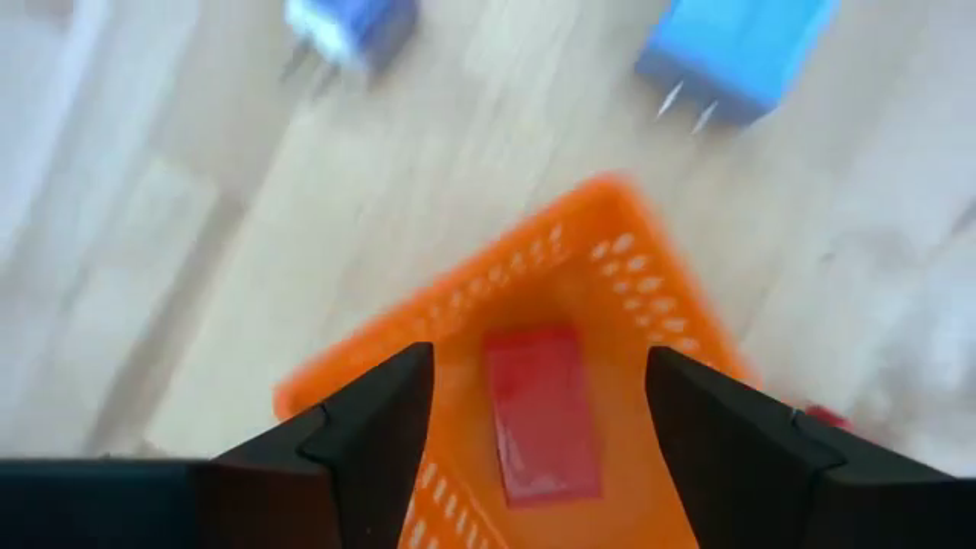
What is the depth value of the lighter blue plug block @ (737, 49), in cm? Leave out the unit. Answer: 15.1
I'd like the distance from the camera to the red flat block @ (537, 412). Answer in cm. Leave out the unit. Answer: 16.6
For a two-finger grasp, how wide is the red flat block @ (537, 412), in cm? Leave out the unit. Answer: 3.2
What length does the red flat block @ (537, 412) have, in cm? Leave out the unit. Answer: 5.7
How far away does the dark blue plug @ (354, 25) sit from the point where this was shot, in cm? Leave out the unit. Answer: 15.5
